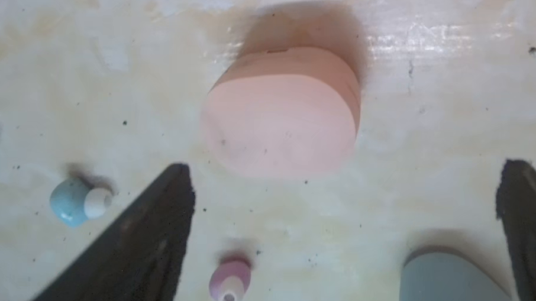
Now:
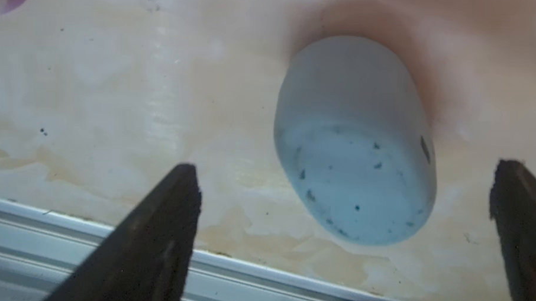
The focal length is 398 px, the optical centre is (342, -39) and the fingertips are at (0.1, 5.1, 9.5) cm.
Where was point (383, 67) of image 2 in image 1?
[456, 270]
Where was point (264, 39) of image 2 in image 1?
[381, 266]
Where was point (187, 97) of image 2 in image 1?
out of view
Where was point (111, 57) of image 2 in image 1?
[300, 298]
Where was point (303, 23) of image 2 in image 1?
[399, 251]
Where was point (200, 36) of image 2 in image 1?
[344, 274]
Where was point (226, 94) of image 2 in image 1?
out of view
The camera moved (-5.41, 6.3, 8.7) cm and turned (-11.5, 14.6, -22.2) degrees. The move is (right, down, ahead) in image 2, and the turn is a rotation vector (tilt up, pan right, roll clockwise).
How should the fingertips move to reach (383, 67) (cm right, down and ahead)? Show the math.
Same point in image 1: (456, 270)
Lens distortion: small, but non-square pixels can throw off triangulation
Depth by eye ≈ 10.8 cm
Right of the camera ≈ 1.1 cm
Down from the camera ≈ 2.7 cm
Offset = (right, down, depth) - fingertips = (1.1, 2.7, 10.8) - (0.1, 5.1, 9.5) = (1.0, -2.4, 1.3) cm
Between the fingers? no
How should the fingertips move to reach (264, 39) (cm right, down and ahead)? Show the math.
Same point in image 1: (381, 266)
Lens distortion: small, but non-square pixels can throw off triangulation
Depth by eye ≈ 12.1 cm
Right of the camera ≈ -2.4 cm
Down from the camera ≈ 2.2 cm
Offset = (right, down, depth) - fingertips = (-2.4, 2.2, 12.1) - (0.1, 5.1, 9.5) = (-2.5, -2.9, 2.6) cm
Between the fingers? no
